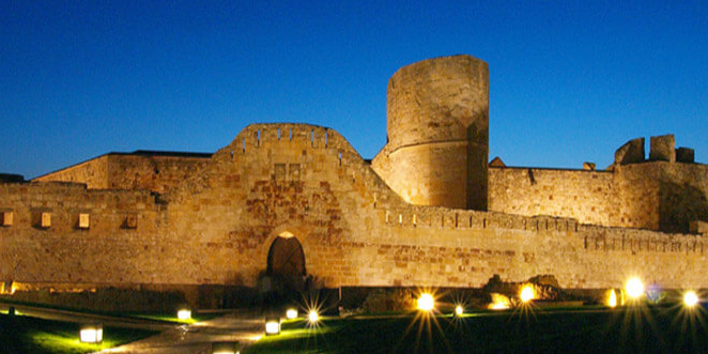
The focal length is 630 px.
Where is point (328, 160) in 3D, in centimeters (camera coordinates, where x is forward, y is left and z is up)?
(2036, 81, 52)

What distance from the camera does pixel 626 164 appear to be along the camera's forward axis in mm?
31594

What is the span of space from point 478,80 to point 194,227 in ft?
38.3

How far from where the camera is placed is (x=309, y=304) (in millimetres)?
19267

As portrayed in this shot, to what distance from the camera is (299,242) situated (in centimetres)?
2041

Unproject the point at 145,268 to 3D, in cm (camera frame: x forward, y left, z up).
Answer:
(1960, 643, -284)

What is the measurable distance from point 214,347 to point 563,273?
15.1 meters

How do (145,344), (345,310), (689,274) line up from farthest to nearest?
(689,274) > (345,310) > (145,344)

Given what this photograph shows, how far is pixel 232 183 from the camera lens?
66.0 feet

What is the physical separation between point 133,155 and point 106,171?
1.21 m

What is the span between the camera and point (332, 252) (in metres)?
20.0

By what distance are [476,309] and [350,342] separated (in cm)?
669

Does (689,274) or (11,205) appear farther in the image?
(689,274)

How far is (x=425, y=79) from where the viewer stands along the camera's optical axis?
938 inches

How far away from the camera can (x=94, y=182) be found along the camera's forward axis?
85.8 feet

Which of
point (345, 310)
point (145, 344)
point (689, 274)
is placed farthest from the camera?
point (689, 274)

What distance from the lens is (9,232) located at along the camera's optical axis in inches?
770

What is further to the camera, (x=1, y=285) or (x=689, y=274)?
(x=689, y=274)

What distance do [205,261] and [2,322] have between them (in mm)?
8355

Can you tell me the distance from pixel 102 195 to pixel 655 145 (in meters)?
25.7

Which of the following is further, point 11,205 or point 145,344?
point 11,205

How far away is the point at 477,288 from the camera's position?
20176 millimetres

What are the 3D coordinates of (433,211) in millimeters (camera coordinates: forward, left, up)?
(20412, -2563, -1100)
